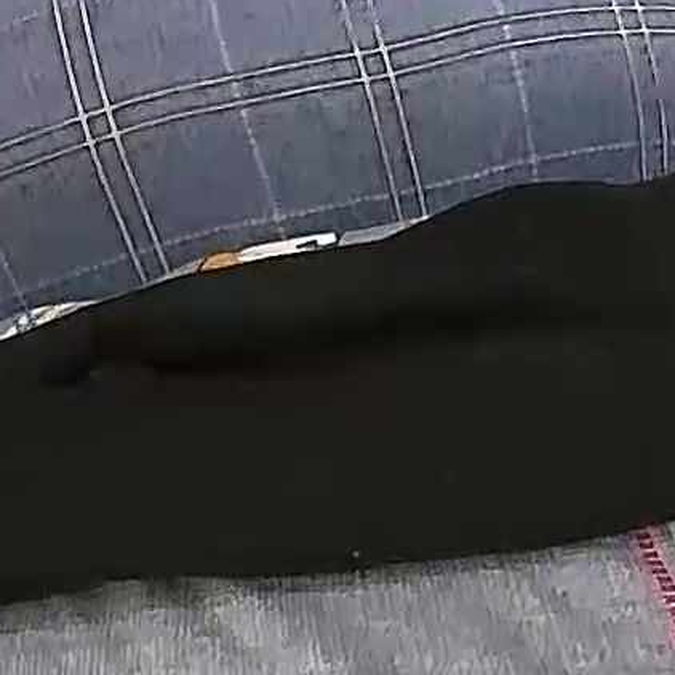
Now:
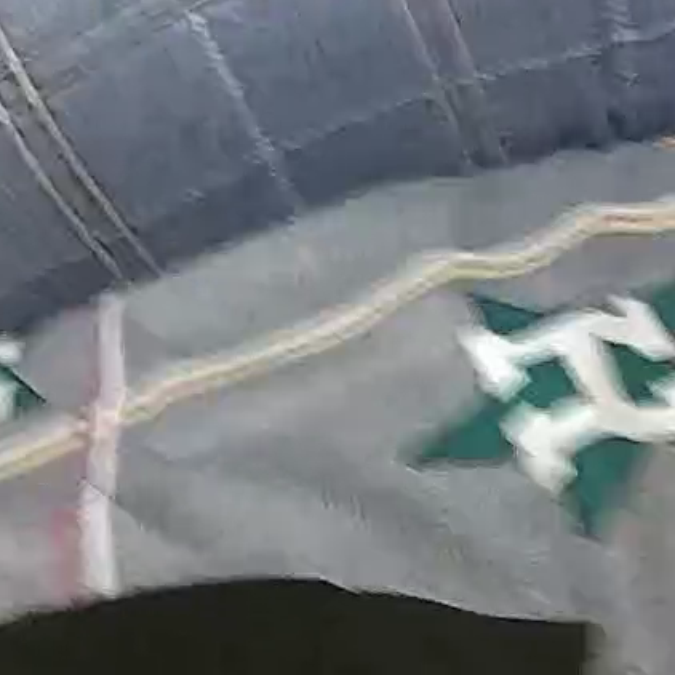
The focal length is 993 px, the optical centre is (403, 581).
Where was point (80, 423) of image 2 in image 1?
hidden
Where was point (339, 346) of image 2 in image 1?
hidden
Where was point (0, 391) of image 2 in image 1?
hidden
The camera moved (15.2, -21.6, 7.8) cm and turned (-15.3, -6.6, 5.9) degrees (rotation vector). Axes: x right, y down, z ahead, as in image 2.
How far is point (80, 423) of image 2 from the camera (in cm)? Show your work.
Match in image 1: hidden, so can't triangulate
Depth ~ 31.7 cm
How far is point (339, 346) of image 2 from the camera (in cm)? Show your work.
Match in image 1: hidden, so can't triangulate
Depth ~ 30.0 cm
